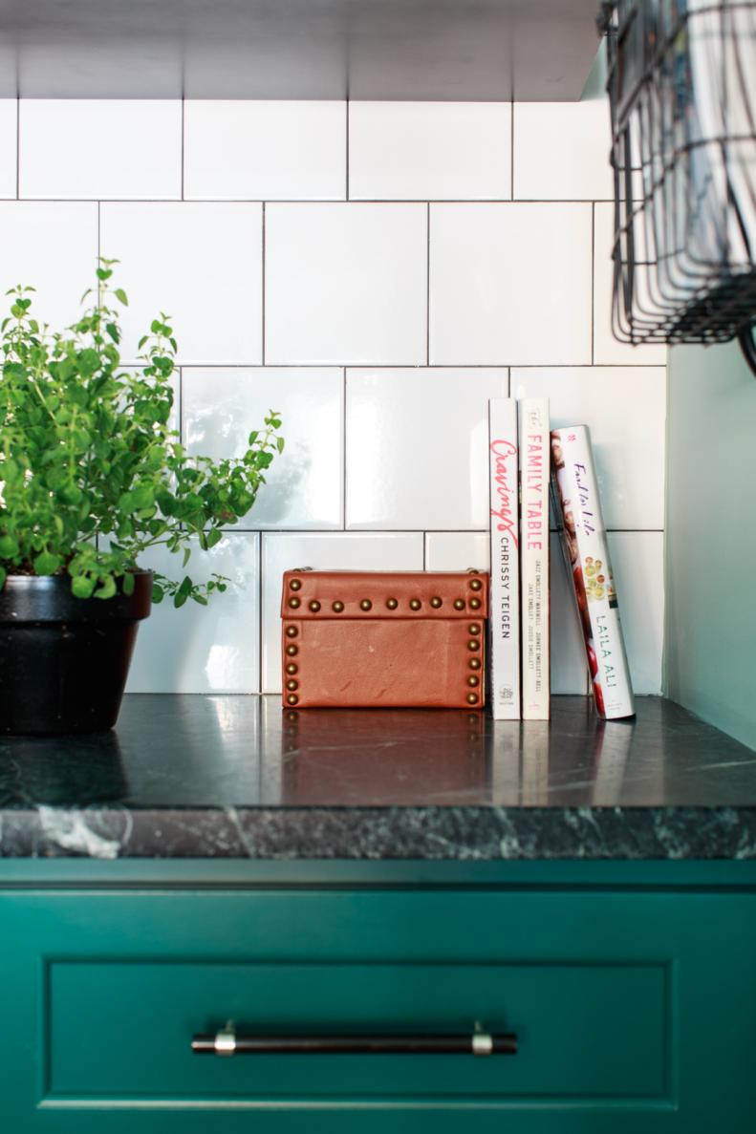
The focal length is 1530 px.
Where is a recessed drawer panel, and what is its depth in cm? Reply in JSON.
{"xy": [360, 1002], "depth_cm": 98.8}
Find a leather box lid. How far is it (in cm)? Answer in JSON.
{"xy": [382, 593], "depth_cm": 124.7}
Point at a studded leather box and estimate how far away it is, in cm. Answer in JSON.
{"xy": [384, 638], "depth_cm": 124.9}
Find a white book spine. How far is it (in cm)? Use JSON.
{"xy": [534, 557], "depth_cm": 124.3}
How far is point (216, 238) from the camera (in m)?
1.38
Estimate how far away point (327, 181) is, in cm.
137.8
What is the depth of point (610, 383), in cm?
138.3
